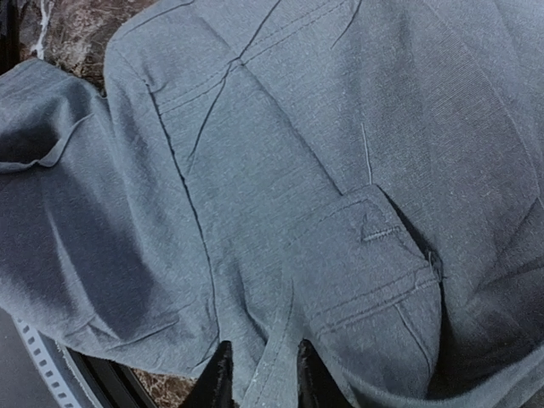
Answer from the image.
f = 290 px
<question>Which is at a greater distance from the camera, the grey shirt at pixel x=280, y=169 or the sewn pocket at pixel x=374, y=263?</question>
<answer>The grey shirt is deeper.</answer>
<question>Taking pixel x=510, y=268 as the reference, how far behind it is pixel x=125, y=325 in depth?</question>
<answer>My estimate is 31 mm.</answer>
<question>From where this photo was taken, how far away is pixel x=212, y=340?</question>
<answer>About 125 mm from the camera.</answer>
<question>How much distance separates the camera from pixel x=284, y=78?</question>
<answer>That's 127 mm.</answer>
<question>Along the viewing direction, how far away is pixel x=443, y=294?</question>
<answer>Roughly 97 mm from the viewpoint.</answer>
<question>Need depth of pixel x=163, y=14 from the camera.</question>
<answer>140 mm, roughly.</answer>
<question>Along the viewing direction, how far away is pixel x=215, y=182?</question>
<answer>Around 137 mm.</answer>
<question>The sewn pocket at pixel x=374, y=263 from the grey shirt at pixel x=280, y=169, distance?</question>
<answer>Around 56 mm, point to point.</answer>
